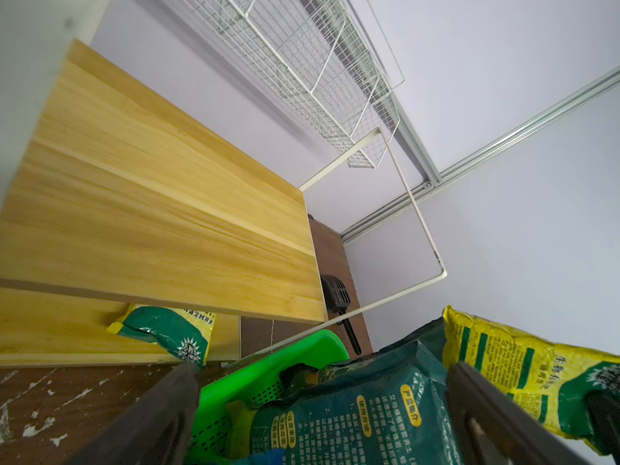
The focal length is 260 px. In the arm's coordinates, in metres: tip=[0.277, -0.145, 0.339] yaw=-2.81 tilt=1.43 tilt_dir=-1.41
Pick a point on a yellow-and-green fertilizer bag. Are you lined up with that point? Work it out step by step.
Yellow-and-green fertilizer bag: at (526, 362)
Going straight down, the gripper lands at: (153, 440)
Error right in the picture ≈ 0.183 m
Error up in the picture ≈ 0.052 m
Picture right, in the arm's axes = (cos(yaw), sin(yaw)) = (cos(-2.81), sin(-2.81)) = (-0.946, -0.326)
Picture up, in the arm's axes = (-sin(yaw), cos(yaw)) = (0.326, -0.946)
Move = error right * picture right + error up * picture up = 0.183 * (-0.946, -0.326) + 0.052 * (0.326, -0.946) = (-0.156, -0.109) m
Target = tip + move = (0.277, -0.145) + (-0.156, -0.109) = (0.121, -0.254) m
Length of the move = sqrt((-0.156)^2 + (-0.109)^2) = 0.190 m
Lined up (within 0.02 m)? 0.190 >= 0.02, so no
